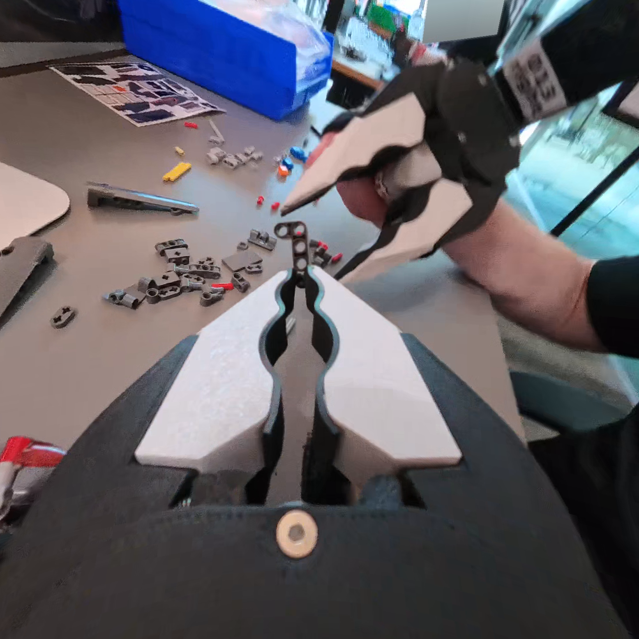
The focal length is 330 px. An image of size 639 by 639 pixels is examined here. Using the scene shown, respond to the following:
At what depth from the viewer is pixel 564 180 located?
3.790 m

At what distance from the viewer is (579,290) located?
1.217 feet

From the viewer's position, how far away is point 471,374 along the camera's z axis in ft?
0.943

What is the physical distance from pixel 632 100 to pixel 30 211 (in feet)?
3.636

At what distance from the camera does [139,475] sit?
60mm

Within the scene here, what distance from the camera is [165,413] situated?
0.071 m

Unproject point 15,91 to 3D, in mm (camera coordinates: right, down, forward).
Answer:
(-320, -239, 315)

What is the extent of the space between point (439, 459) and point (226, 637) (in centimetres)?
4.4

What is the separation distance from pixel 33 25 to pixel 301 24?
387 millimetres

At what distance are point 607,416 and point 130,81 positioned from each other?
0.808 metres

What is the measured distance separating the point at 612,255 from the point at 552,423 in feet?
10.409

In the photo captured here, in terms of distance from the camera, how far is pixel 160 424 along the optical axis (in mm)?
69

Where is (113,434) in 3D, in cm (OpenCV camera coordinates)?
(-4.2, 2.3, 6.6)

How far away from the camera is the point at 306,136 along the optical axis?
1.652 feet

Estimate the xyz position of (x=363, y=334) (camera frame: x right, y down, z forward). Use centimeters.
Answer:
(1.2, 0.4, 9.6)

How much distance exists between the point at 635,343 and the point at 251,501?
0.393 m

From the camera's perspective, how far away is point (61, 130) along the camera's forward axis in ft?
0.991

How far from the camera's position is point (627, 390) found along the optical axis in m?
1.794
